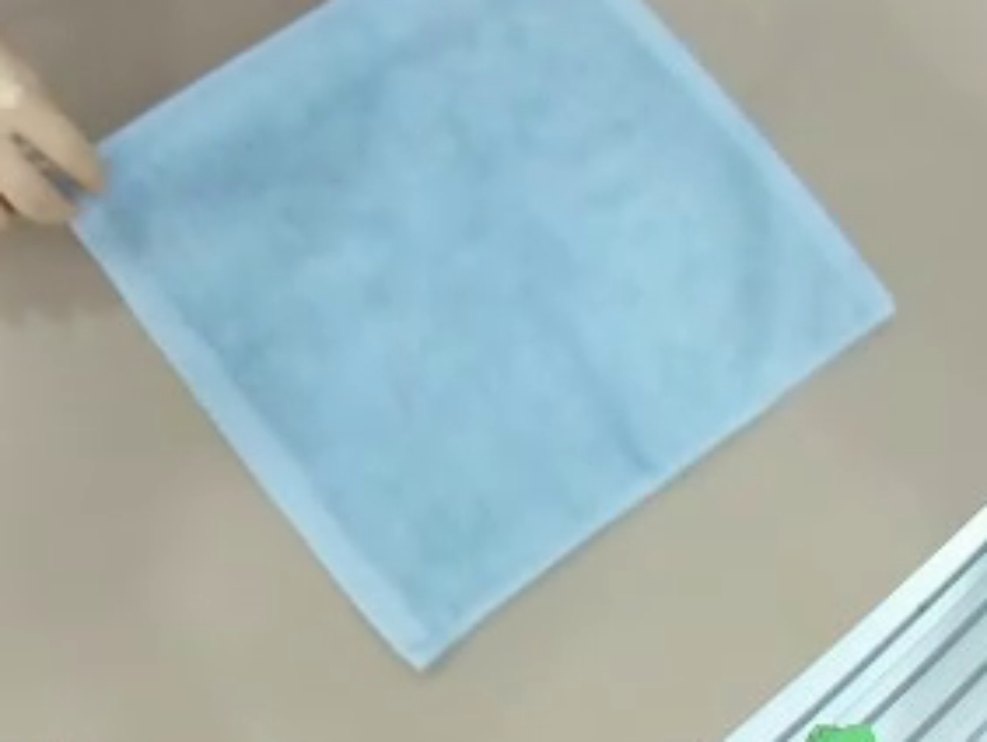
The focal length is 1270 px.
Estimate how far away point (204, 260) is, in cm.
67.4
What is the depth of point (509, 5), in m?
0.729
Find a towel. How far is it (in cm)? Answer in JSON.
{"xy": [460, 246], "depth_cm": 68.7}
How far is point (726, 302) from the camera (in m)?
0.692
